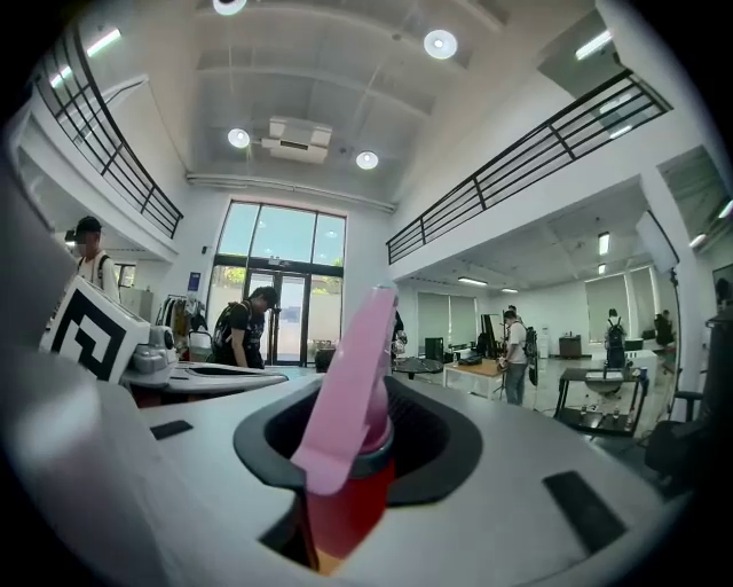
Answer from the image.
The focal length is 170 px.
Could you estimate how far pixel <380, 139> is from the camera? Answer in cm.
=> 301.7 centimeters or so.
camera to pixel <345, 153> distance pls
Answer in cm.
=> 335.6 centimeters from the camera.
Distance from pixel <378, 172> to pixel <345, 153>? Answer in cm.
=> It's about 103.5 centimeters.
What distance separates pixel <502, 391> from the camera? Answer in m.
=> It's about 2.210 meters away.
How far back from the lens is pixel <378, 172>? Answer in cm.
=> It's about 399.2 centimeters away.
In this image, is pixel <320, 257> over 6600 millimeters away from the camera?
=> no
